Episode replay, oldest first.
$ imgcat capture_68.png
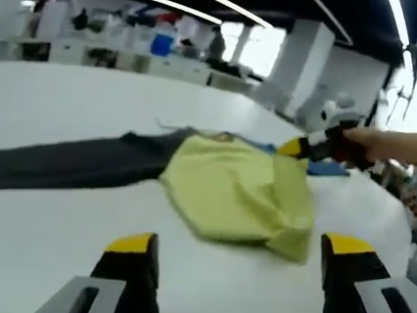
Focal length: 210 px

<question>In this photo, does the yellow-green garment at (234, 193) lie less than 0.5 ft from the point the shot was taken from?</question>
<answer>No.</answer>
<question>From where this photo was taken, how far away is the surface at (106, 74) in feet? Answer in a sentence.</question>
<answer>The depth of the surface at (106, 74) is 2.5 ft.</answer>
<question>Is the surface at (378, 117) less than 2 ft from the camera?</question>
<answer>No.</answer>
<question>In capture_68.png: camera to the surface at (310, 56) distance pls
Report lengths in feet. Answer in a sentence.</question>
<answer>Seen from the camera, the surface at (310, 56) lies at a depth of 11.3 ft.</answer>
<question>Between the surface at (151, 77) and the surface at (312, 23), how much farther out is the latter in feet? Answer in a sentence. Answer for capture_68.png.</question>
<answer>The depth of the surface at (312, 23) exceeds that of the surface at (151, 77) by 7.5 ft.</answer>
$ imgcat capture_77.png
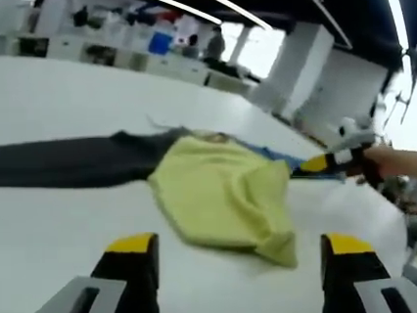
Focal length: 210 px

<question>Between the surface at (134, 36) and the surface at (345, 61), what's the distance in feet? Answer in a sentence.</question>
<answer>The 3D distance between the surface at (134, 36) and the surface at (345, 61) comes to 14.3 ft.</answer>
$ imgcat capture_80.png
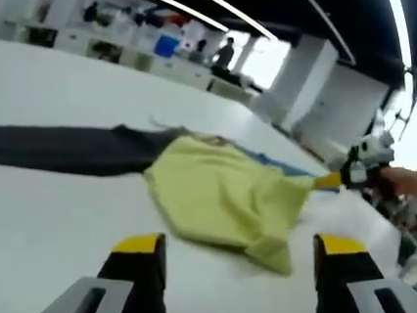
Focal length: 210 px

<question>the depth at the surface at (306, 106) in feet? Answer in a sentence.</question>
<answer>The camera sees the surface at (306, 106) at a depth of 13.2 ft.</answer>
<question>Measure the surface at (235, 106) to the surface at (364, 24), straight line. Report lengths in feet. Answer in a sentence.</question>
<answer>The real-world distance between the surface at (235, 106) and the surface at (364, 24) is approximately 10.3 ft.</answer>
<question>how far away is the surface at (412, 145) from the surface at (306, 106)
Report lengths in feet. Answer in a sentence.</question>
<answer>Between the surface at (306, 106) and the surface at (412, 145), the distance is 7.9 ft.</answer>
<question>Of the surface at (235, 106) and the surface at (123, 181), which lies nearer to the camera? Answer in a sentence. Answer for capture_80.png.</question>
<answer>Between the surface at (235, 106) and the surface at (123, 181), the one that comes first in depth is the surface at (123, 181).</answer>
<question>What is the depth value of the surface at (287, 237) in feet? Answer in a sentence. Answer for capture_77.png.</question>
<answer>Relative to the camera, the surface at (287, 237) sits at a depth of 0.7 ft.</answer>
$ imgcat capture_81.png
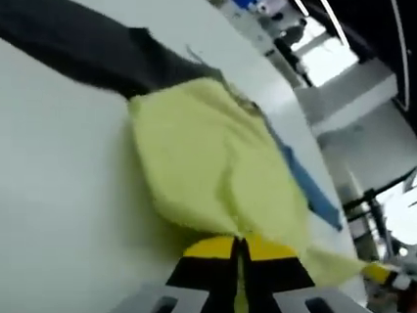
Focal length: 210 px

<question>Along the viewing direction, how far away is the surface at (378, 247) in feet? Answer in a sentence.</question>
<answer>The distance from the camera to the surface at (378, 247) comes out to 4.7 ft.</answer>
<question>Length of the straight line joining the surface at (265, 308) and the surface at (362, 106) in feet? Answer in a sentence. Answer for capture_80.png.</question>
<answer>The direct distance between the surface at (265, 308) and the surface at (362, 106) works out to 15.6 ft.</answer>
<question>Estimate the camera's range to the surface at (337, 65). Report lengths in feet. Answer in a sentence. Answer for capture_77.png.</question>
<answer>The range from the camera to the surface at (337, 65) is 12.4 ft.</answer>
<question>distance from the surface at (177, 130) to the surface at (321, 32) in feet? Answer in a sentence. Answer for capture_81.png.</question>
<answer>The actual distance between the surface at (177, 130) and the surface at (321, 32) is close to 23.5 ft.</answer>
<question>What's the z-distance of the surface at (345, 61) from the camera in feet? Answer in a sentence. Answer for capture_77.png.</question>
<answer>The camera depth at the surface at (345, 61) is 11.8 ft.</answer>
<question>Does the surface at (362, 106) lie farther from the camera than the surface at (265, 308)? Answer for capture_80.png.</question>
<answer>Yes.</answer>
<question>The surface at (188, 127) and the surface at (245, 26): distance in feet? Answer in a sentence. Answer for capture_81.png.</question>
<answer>The 3D distance between the surface at (188, 127) and the surface at (245, 26) comes to 7.4 ft.</answer>
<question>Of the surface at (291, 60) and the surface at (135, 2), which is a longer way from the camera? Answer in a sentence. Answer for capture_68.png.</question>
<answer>When the surface at (291, 60) and the surface at (135, 2) are compared by camera distance, the farther is the surface at (135, 2).</answer>
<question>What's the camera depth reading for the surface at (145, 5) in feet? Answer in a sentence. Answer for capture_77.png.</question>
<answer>The distance from the camera to the surface at (145, 5) is 15.1 ft.</answer>
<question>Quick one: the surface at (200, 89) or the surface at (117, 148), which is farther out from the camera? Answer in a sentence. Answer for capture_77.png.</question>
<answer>Of the surface at (117, 148) and the surface at (200, 89), the one farther from the camera is the surface at (200, 89).</answer>
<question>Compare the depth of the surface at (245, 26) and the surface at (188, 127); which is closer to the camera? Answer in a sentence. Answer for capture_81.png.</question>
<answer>Depth-wise, of the surface at (245, 26) and the surface at (188, 127), the nearer is the surface at (188, 127).</answer>
